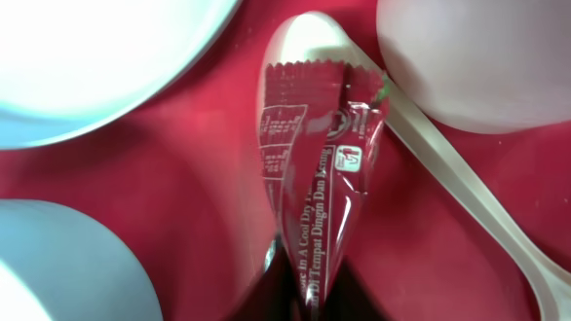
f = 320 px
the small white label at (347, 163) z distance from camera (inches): 3.1
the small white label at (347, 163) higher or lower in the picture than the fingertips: higher
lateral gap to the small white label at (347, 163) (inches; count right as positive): 0.4
